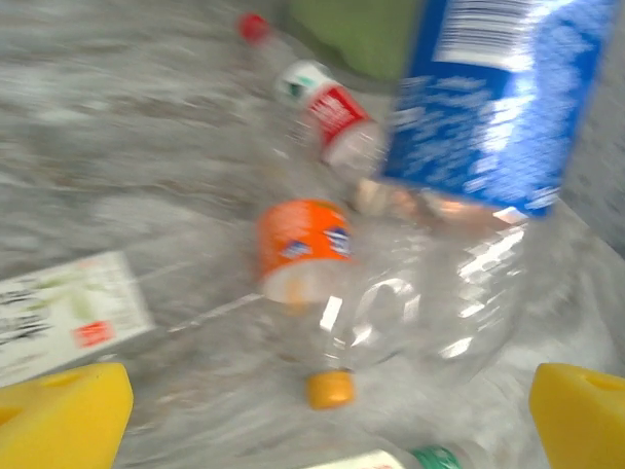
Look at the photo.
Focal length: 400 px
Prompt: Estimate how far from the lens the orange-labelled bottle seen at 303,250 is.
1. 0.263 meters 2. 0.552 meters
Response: 1

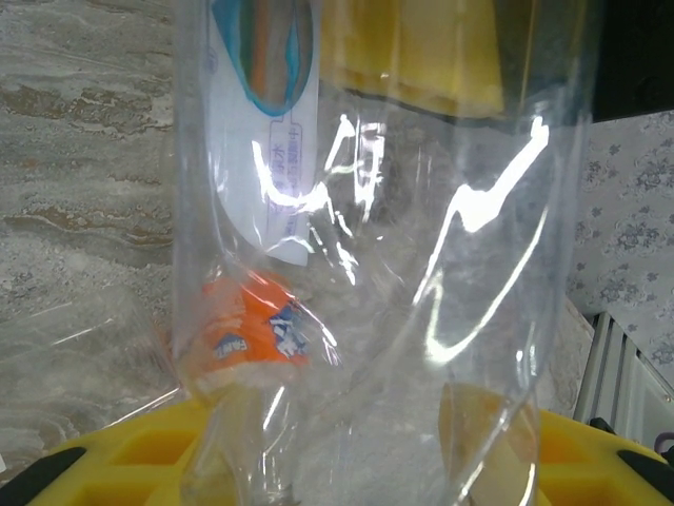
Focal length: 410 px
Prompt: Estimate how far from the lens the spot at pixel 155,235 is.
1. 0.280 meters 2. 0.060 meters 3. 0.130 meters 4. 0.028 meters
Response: 1

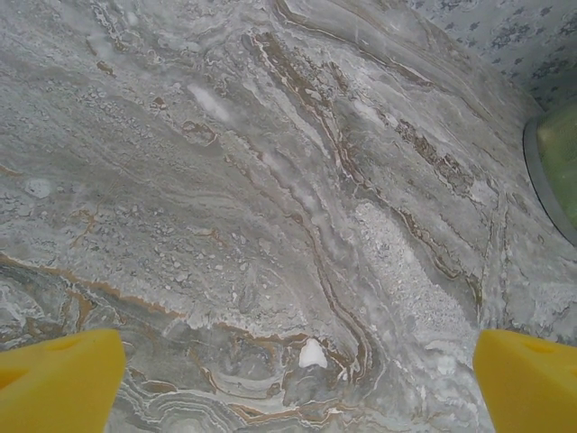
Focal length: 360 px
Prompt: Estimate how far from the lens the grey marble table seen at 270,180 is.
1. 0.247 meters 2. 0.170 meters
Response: 1

